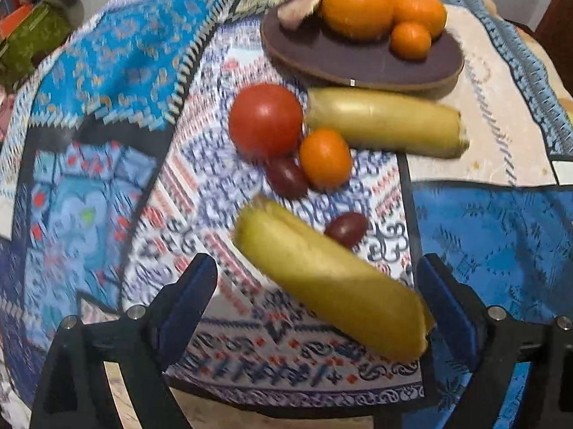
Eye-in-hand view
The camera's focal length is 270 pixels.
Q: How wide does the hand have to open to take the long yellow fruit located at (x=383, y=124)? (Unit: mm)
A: about 39mm
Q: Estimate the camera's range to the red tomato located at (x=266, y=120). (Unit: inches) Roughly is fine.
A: about 6in
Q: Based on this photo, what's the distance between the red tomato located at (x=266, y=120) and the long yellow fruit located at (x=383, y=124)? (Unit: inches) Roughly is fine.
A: about 3in
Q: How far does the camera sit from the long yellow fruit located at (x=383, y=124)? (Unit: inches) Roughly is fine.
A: about 6in
